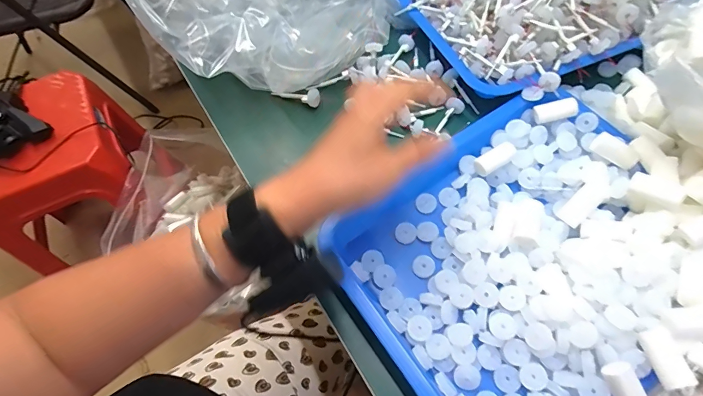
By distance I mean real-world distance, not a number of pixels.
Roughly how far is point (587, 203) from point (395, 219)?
0.179 meters

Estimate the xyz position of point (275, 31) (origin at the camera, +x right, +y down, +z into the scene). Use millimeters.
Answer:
(-84, -184, 436)

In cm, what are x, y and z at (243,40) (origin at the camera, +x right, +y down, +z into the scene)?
(-11.3, -16.5, 41.3)

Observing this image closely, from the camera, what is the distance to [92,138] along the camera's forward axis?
810 mm

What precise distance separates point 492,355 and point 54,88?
1.068 m

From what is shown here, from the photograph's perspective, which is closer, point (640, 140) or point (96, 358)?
point (96, 358)

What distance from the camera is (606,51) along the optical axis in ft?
1.453

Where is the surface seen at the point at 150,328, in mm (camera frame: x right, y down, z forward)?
(-142, 92, 279)

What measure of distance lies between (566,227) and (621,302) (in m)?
0.079

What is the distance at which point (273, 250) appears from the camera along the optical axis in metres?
0.281

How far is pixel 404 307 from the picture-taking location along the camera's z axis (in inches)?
13.98

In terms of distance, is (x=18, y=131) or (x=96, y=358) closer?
(x=96, y=358)

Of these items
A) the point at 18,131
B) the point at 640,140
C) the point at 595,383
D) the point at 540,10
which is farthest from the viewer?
the point at 18,131

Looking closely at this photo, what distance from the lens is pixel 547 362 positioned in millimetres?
325

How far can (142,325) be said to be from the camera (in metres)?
0.275

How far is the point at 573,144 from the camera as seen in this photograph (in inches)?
16.45

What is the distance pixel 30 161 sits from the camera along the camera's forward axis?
2.598 ft

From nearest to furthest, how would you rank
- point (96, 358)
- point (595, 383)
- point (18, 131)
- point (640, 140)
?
point (96, 358)
point (595, 383)
point (640, 140)
point (18, 131)

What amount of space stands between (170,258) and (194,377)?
0.281 metres

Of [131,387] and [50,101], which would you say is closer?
[131,387]

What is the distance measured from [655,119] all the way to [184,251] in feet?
1.562

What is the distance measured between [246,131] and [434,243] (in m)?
0.367

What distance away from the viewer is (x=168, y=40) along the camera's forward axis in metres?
0.408
